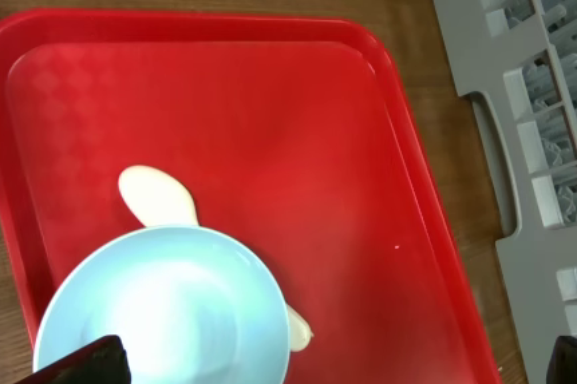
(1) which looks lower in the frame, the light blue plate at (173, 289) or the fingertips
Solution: In the frame, the fingertips appear lower than the light blue plate at (173, 289).
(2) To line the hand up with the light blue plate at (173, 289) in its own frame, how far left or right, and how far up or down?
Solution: You'd move 9.7 cm left and 8.3 cm down.
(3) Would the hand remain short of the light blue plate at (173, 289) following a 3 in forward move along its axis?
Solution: yes
